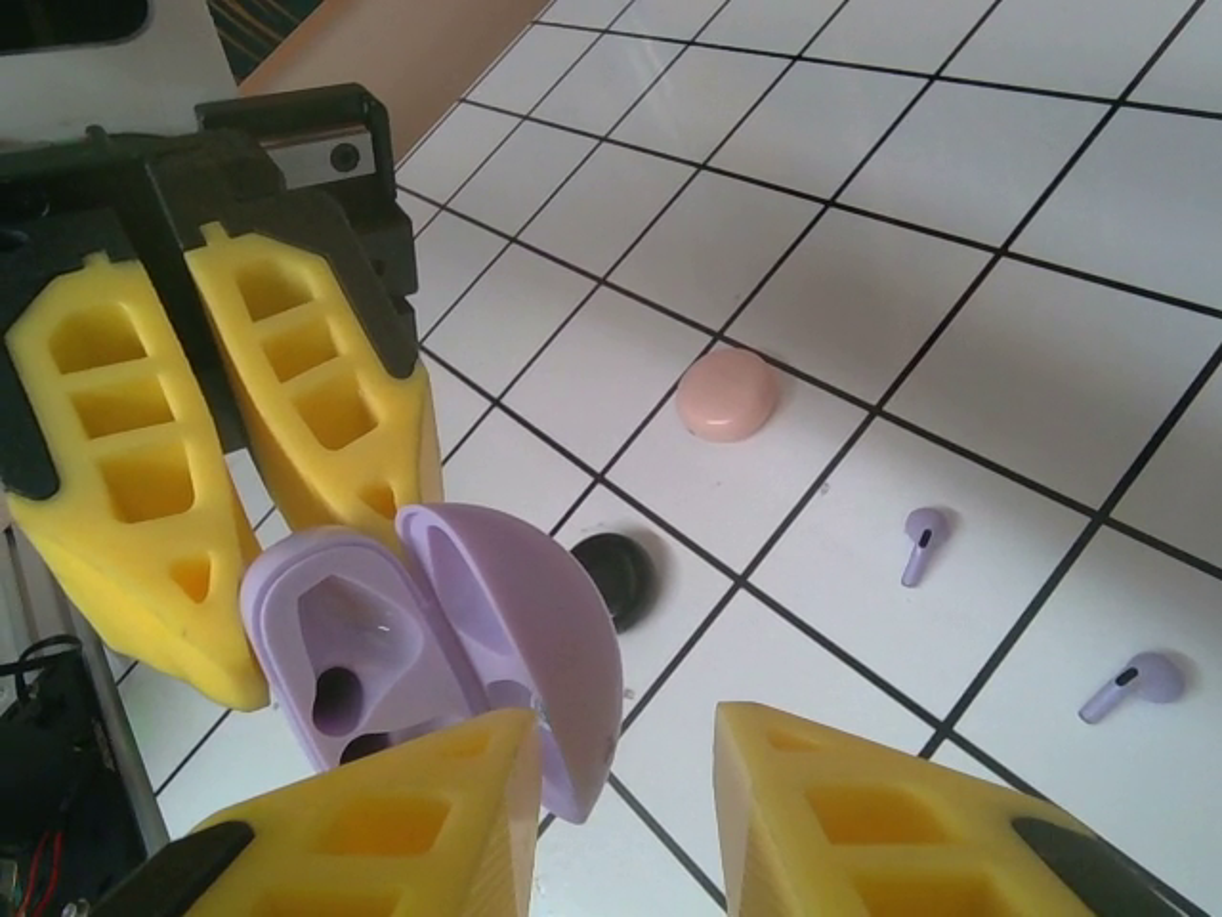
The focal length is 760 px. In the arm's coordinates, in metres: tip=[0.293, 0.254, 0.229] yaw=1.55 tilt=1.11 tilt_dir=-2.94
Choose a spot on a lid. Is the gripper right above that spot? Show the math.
Lid: pixel (526, 660)
Spot straight below the gripper: (639, 751)
Error right in the image: about -0.007 m
Error up in the image: about 0.008 m
Image right, in the arm's axes = (cos(yaw), sin(yaw)) = (cos(1.55), sin(1.55)) = (0.021, 1.000)
Image up, in the arm's axes = (-sin(yaw), cos(yaw)) = (-1.000, 0.021)
Move = error right * image right + error up * image up = -0.007 * (0.021, 1.000) + 0.008 * (-1.000, 0.021) = (-0.008, -0.007) m
Goal = tip + move = (0.293, 0.254) + (-0.008, -0.007) = (0.285, 0.247) m
Length of the move = sqrt((-0.008)^2 + (-0.007)^2) = 0.011 m
Lined up (within 0.02 m)? 0.011 < 0.02, so yes
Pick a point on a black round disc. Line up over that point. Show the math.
Black round disc: pixel (615, 574)
Spot straight below the gripper: (639, 751)
Error right in the image: about -0.091 m
Error up in the image: about 0.132 m
Image right, in the arm's axes = (cos(yaw), sin(yaw)) = (cos(1.55), sin(1.55)) = (0.021, 1.000)
Image up, in the arm's axes = (-sin(yaw), cos(yaw)) = (-1.000, 0.021)
Move = error right * image right + error up * image up = -0.091 * (0.021, 1.000) + 0.132 * (-1.000, 0.021) = (-0.134, -0.088) m
Goal = tip + move = (0.293, 0.254) + (-0.134, -0.088) = (0.159, 0.166) m
Length of the move = sqrt((-0.134)^2 + (-0.088)^2) = 0.160 m
Lined up before moving (within 0.02 m)? 0.160 >= 0.02, so no
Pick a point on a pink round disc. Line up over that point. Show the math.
Pink round disc: pixel (728, 392)
Spot straight below the gripper: (639, 751)
Error right in the image: about -0.026 m (measured parallel to the ground, though from here the point appears right of the landing spot)
Error up in the image: about 0.211 m
Image right, in the arm's axes = (cos(yaw), sin(yaw)) = (cos(1.55), sin(1.55)) = (0.021, 1.000)
Image up, in the arm's axes = (-sin(yaw), cos(yaw)) = (-1.000, 0.021)
Move = error right * image right + error up * image up = -0.026 * (0.021, 1.000) + 0.211 * (-1.000, 0.021) = (-0.212, -0.022) m
Goal = tip + move = (0.293, 0.254) + (-0.212, -0.022) = (0.081, 0.232) m
Length of the move = sqrt((-0.212)^2 + (-0.022)^2) = 0.213 m
Lined up before moving (within 0.02 m)? 0.213 >= 0.02, so no
